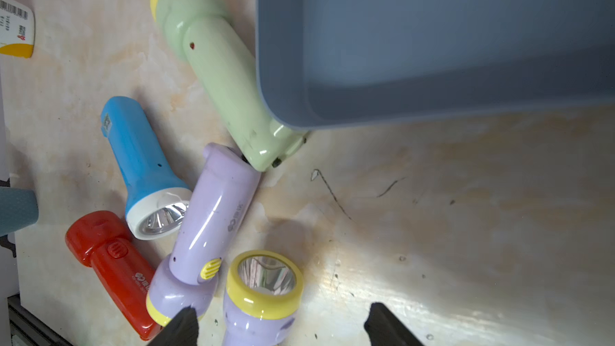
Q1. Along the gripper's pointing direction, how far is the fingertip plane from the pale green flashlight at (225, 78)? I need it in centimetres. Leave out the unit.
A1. 8.3

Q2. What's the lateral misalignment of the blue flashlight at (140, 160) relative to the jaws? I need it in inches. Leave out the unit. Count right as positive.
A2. -4.4

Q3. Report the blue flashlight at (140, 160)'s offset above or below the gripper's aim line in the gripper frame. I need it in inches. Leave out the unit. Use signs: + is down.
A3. -1.0

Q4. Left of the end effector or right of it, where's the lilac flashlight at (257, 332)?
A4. left

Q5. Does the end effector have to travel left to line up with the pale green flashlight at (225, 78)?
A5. yes

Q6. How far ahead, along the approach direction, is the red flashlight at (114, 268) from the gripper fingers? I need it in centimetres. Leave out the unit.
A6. 8.9

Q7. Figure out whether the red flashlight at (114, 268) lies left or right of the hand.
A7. left

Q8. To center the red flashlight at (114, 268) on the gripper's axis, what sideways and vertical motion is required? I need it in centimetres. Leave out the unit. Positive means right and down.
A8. [-15.0, 6.1]

